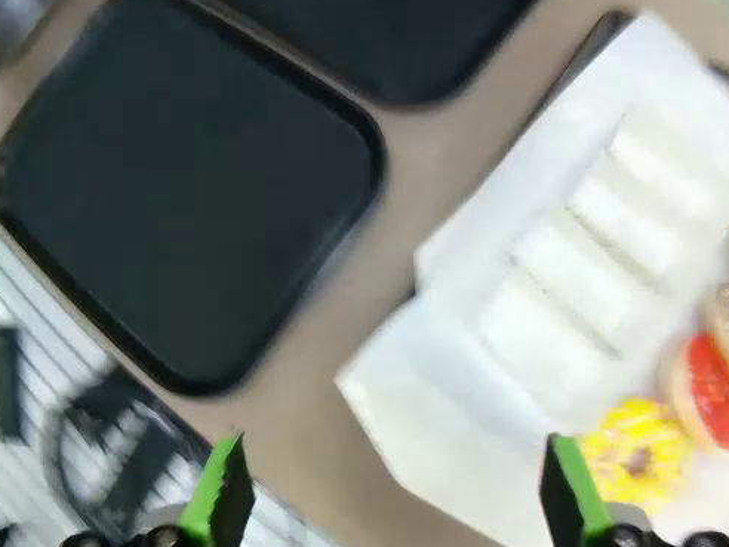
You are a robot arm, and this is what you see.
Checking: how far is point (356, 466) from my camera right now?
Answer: Seen from the camera, point (356, 466) lies at a depth of 39.1 centimetres.
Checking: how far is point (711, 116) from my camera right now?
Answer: Seen from the camera, point (711, 116) lies at a depth of 38.5 centimetres.
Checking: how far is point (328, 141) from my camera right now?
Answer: Seen from the camera, point (328, 141) lies at a depth of 41.8 centimetres.
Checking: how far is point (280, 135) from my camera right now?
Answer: Seen from the camera, point (280, 135) lies at a depth of 42.1 centimetres.
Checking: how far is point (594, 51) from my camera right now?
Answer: Seen from the camera, point (594, 51) lies at a depth of 40.4 centimetres.
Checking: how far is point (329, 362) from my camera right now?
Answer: Seen from the camera, point (329, 362) lies at a depth of 40.2 centimetres.
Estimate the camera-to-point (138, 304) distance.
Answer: From where the picture was taken, point (138, 304) is about 41.7 centimetres away.
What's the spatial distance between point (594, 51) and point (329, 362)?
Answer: The straight-line distance between point (594, 51) and point (329, 362) is 34.2 centimetres.
